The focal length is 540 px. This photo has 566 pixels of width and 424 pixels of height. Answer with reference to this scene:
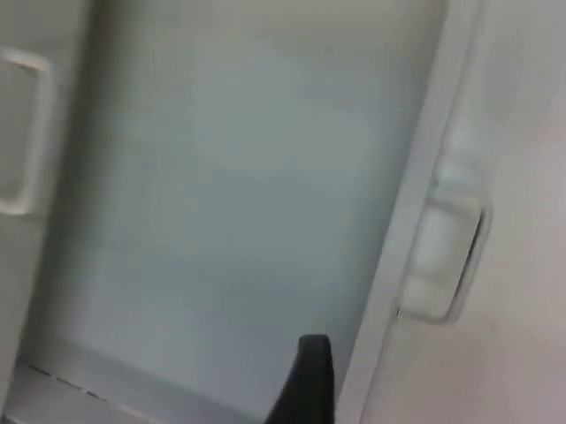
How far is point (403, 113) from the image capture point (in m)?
0.30

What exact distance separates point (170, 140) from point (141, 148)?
22 mm

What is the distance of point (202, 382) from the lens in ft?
1.16

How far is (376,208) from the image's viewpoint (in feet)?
1.02

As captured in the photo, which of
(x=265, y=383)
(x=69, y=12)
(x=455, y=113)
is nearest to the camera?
(x=69, y=12)

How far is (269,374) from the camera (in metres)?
0.33

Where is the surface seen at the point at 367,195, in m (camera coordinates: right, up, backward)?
(0.047, 0.015, -0.312)

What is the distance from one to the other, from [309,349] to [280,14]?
0.27m

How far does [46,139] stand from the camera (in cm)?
25.8

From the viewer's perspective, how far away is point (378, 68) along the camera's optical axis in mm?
309

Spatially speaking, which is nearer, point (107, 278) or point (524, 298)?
point (524, 298)

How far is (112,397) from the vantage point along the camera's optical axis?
0.37 metres

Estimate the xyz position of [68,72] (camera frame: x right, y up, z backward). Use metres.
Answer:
(-0.106, 0.072, -0.266)

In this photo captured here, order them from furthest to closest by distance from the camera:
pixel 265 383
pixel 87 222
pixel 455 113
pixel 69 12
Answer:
1. pixel 87 222
2. pixel 265 383
3. pixel 455 113
4. pixel 69 12

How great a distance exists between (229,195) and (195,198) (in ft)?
0.08

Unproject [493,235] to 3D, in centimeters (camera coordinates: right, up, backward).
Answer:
(10.8, -0.7, -28.4)

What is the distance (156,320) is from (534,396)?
0.766 feet

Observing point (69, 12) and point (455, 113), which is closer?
point (69, 12)

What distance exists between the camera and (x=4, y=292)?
0.27 metres

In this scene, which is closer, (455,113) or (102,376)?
(455,113)

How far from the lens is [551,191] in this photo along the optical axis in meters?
0.27

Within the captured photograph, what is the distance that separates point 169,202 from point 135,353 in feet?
0.35

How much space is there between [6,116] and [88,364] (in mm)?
187
